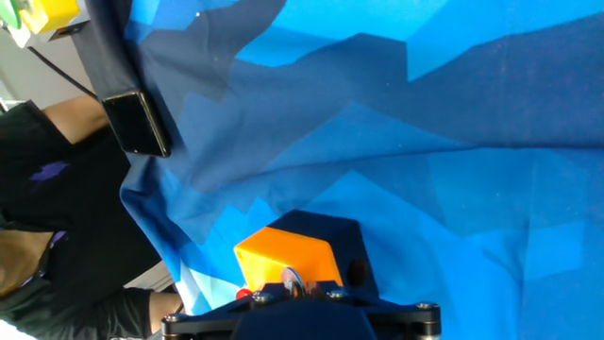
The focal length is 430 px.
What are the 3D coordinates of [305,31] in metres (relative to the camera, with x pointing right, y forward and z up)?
(0.000, 0.255, 0.086)

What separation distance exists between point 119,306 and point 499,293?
0.860 meters

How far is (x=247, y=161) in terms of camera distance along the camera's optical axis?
0.338m

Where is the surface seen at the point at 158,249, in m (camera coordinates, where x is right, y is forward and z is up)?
(-0.202, 0.586, -0.101)

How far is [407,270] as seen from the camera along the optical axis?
0.961 ft

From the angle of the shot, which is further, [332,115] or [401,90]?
[332,115]

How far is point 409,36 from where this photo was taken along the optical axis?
0.674 ft

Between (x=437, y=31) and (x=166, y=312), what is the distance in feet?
2.809

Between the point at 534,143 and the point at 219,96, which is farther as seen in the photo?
the point at 219,96

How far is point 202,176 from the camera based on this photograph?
16.45 inches

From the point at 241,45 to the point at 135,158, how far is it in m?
0.337

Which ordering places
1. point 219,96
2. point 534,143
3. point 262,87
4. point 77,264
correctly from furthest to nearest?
point 77,264 → point 219,96 → point 262,87 → point 534,143

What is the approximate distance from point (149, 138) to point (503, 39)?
0.398 metres

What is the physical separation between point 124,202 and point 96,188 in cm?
39.1

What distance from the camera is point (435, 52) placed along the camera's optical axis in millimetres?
195

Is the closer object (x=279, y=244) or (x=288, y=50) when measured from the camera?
(x=288, y=50)

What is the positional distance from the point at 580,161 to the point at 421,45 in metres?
0.085

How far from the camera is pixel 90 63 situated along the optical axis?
0.550m

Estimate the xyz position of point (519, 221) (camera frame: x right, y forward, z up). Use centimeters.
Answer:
(10.5, 20.9, -2.2)

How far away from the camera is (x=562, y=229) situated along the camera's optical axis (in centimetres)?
19.3

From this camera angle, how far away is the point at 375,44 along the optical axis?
0.719 feet

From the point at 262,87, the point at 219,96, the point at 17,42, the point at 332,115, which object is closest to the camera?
the point at 332,115

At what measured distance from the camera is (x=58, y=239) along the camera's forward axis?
2.864 feet
